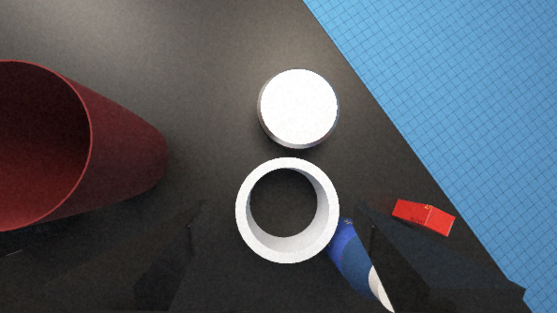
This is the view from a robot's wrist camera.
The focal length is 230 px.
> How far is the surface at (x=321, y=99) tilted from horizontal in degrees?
0°
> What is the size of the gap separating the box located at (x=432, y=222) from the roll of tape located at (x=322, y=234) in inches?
3.0 inches
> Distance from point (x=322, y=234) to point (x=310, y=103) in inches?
5.0 inches
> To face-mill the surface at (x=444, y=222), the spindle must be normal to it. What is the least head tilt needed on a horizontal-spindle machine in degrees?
90°
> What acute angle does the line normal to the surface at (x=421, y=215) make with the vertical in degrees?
90°
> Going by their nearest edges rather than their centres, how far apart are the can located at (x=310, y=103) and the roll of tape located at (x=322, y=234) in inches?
0.4 inches
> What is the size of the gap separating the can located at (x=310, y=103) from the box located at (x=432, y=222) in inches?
4.3 inches
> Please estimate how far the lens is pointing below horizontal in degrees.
85°
